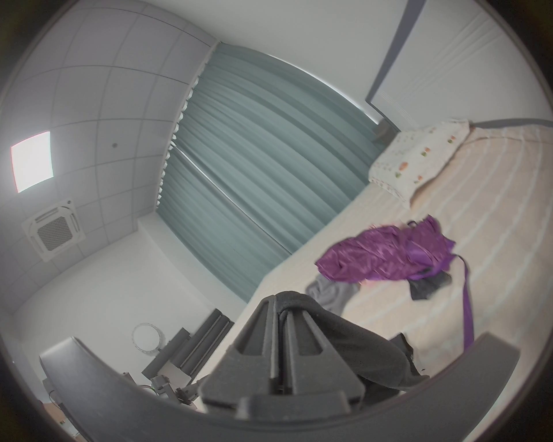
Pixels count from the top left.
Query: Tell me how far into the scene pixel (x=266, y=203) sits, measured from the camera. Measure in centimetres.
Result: 175.3 cm
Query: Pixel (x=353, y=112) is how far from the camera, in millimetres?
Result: 1105 mm
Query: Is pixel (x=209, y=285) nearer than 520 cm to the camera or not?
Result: yes
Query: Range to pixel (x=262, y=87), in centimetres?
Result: 126.4 cm
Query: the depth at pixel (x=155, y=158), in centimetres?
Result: 190.6 cm
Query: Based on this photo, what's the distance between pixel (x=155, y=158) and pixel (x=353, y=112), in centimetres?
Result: 281.5 cm
